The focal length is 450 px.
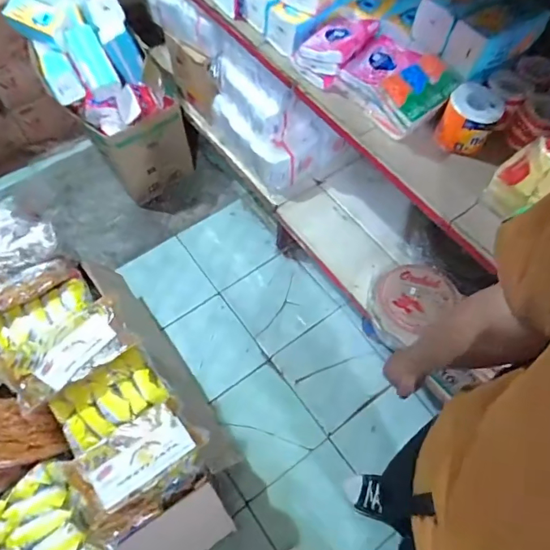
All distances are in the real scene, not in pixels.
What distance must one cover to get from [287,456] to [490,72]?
107.6 cm

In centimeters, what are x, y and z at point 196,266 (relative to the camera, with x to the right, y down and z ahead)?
(-26.8, -3.0, 152.4)

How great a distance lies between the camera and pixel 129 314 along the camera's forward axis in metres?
1.375

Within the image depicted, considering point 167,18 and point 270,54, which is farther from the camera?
point 167,18

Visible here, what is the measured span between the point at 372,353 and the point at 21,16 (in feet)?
4.609

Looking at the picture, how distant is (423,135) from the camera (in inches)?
35.45

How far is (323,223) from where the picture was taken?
4.325ft

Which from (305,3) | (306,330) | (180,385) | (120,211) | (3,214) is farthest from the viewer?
(120,211)

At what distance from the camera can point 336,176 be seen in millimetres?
1382

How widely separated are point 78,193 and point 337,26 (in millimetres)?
1093

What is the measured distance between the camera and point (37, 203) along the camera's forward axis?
1544 millimetres

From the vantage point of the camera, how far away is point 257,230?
1.591 metres

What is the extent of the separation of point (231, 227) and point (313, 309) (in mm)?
420

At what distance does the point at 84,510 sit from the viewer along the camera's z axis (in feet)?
2.899

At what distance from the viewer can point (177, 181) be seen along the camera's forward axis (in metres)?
1.623

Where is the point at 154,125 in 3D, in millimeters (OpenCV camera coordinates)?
(-386, -478, 1429)

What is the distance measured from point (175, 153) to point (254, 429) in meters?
0.955

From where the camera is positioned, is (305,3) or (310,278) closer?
(305,3)

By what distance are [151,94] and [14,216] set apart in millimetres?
535

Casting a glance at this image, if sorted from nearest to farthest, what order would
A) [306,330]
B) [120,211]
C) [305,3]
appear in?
[305,3], [306,330], [120,211]

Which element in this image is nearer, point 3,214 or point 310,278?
point 3,214

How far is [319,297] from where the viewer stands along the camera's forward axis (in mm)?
1488

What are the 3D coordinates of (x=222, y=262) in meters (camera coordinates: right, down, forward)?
(-0.184, -0.044, 1.545)
